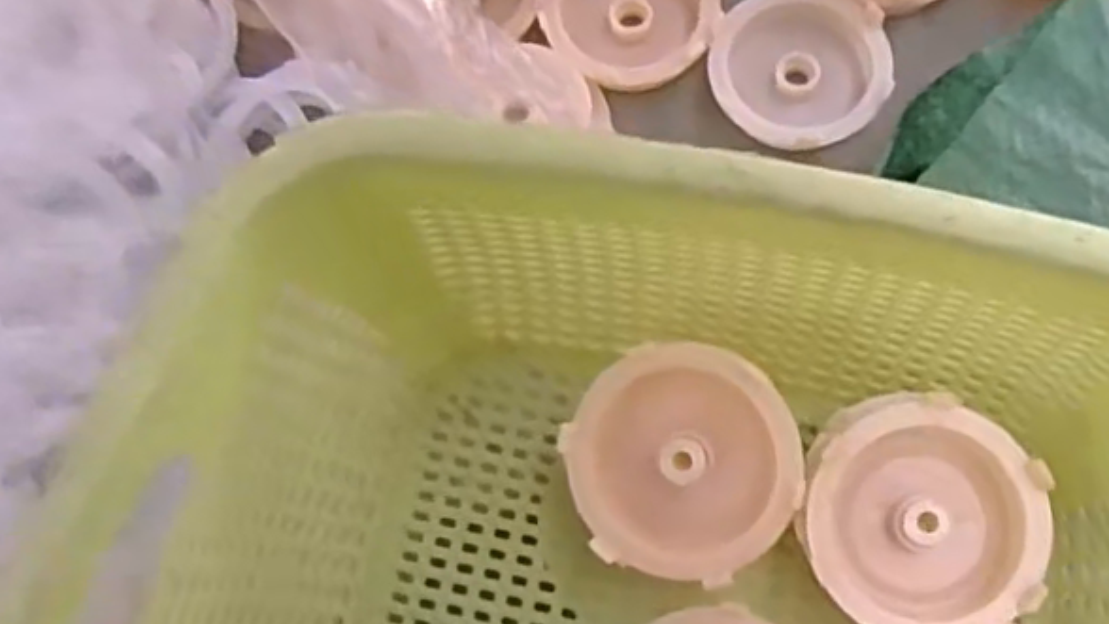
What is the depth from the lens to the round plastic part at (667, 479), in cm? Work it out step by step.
Edges: (562, 463), (804, 463)
Actual span across the view ≈ 6.2 cm
Span in pixels = 804 - 562 = 242 px
Focal length ≈ 1110 px
Depth = focal length * actual span / span in pixels = 1110 * 6.2 / 242 = 28.4 cm
